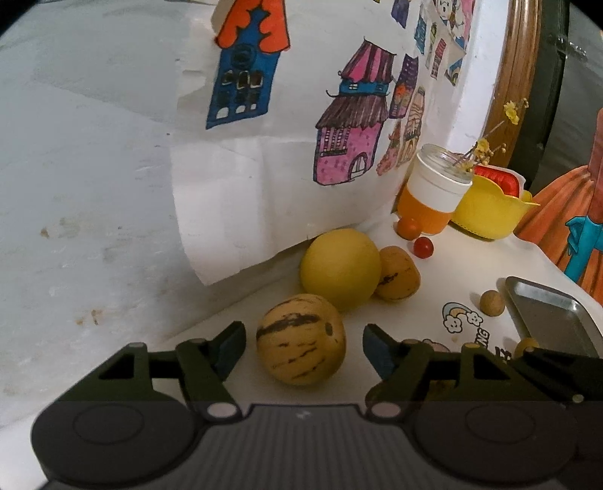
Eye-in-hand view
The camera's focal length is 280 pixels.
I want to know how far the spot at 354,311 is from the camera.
211 millimetres
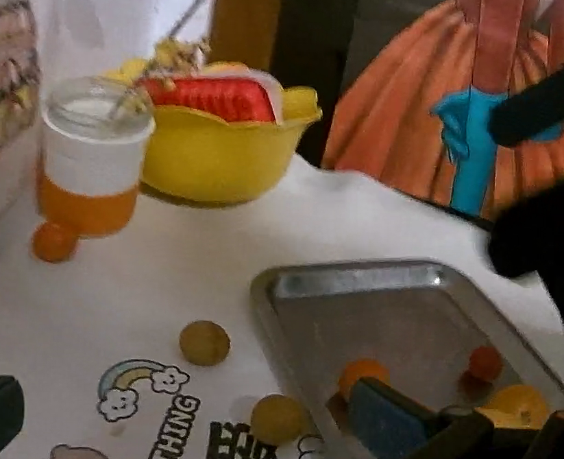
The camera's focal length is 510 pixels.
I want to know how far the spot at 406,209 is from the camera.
589 millimetres
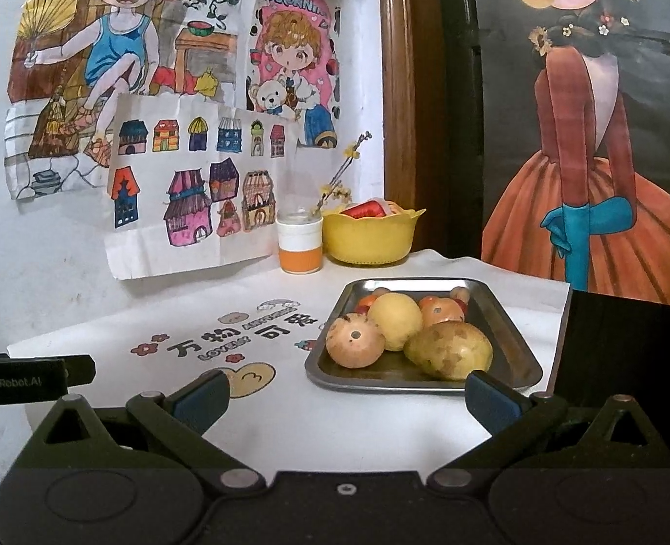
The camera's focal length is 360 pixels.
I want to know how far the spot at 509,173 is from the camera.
846 millimetres
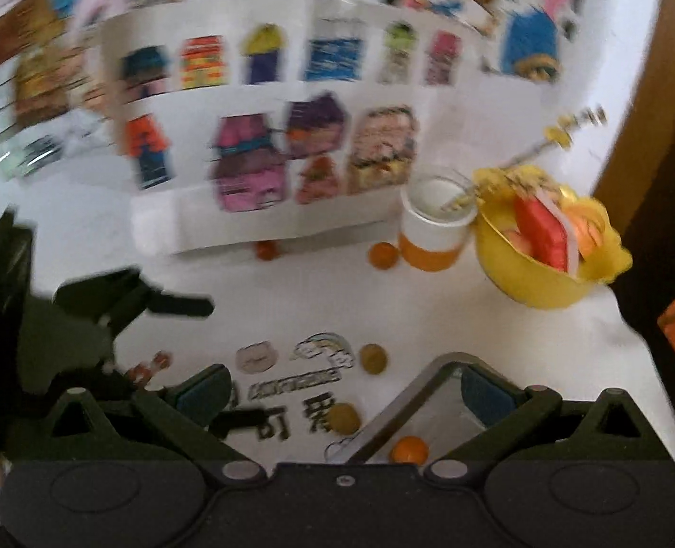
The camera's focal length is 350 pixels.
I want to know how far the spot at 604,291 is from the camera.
404 millimetres
